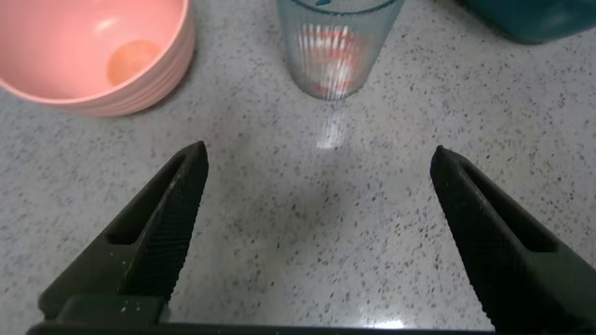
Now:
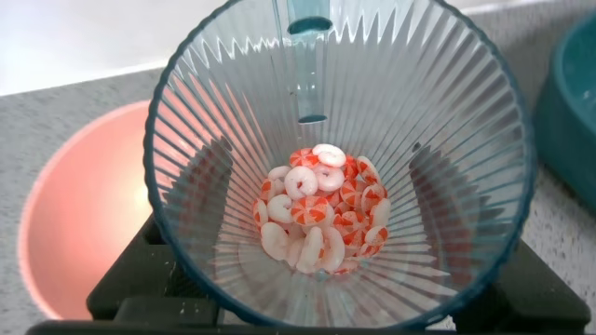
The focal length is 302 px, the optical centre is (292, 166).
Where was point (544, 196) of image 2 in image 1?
[441, 7]
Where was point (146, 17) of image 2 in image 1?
out of view
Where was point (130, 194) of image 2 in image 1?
[80, 37]
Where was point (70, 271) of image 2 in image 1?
[32, 81]
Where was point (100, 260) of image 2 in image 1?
[60, 86]
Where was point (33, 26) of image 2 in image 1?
out of view
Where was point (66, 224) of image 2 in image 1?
[21, 49]
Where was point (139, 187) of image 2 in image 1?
[87, 31]
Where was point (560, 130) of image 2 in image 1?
out of view
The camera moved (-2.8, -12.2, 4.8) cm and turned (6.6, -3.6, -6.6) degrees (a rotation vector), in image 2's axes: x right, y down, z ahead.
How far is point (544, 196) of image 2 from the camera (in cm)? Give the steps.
Match in image 1: (441, 7)
Lens distortion: small
With the camera's turn undone = (441, 7) rotated by (-6.6, 3.6, 6.6) degrees = (473, 63)
Parallax in y = 63 - 196 = -133 px
Pixels from centre = 63 - 166 = -103 px
Depth = (focal length * move down - pixels from centre * move ahead) / parallax = (302 * (-12.2) - (-103) * 4.8) / (-133) = (-3684.4 - (-494.4)) / (-133) = -3190 / (-133) = 24.0 cm
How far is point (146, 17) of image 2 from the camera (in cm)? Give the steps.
Match in image 1: out of view, so can't triangulate
Estimated depth: about 27.3 cm
